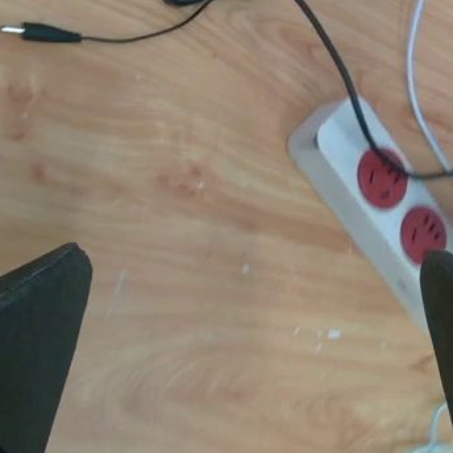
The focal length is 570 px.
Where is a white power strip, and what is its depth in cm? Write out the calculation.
Position in the image: (382, 204)
Edge pixels: (350, 233), (418, 182)
Span in pixels = √((418 − 350)² + (233 − 182)²) = 85 px
True span ≈ 5.1 cm
Distance = focal length × true span ÷ span in pixels = 570 × 5.1 ÷ 85 = 34.2 cm
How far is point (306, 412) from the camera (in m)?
0.315
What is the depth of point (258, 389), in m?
0.301
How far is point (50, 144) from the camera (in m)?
0.261
